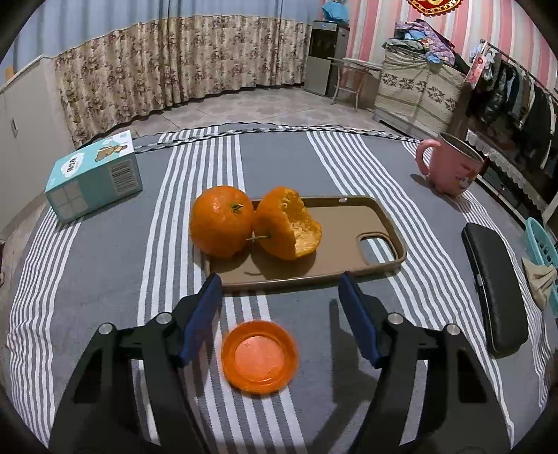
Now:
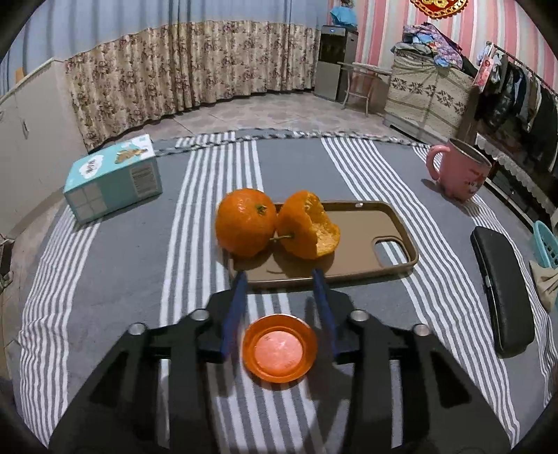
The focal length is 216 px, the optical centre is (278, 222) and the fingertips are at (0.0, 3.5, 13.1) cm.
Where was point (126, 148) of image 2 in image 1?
[107, 145]
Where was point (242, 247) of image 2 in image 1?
[218, 248]
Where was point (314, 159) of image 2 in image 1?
[299, 154]
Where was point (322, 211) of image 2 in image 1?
[302, 207]
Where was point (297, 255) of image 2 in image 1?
[276, 255]
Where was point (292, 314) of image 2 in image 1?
[271, 318]
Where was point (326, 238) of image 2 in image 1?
[307, 236]
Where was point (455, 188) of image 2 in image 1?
[446, 184]
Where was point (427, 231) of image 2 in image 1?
[416, 227]
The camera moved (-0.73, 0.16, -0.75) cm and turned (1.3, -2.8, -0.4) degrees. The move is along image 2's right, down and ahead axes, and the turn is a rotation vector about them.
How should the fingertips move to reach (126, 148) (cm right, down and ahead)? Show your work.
Match in image 1: (107, 145)
Lens distortion: too large to triangulate
Depth ≈ 18.1 cm
Right of the camera ≈ -16.5 cm
Down from the camera ≈ -8.0 cm
Offset = (right, down, depth) - fingertips = (-16.5, -8.0, 18.1) - (0.0, 3.5, 13.1) = (-16.5, -11.5, 5.0) cm
If I closed now, would that point be between the fingertips? no
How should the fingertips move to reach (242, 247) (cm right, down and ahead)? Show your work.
Match in image 1: (218, 248)
Lens distortion: too large to triangulate
Depth ≈ 13.8 cm
Right of the camera = (x - centre x) * depth / focal length = (242 - 278) * 13.8 / 216 = -2.3 cm
Down from the camera = (y - centre y) * depth / focal length = (247 - 222) * 13.8 / 216 = 1.6 cm
Offset = (right, down, depth) - fingertips = (-2.3, 1.6, 13.8) - (0.0, 3.5, 13.1) = (-2.3, -1.9, 0.7) cm
If I closed now, would that point be between the fingertips? maybe
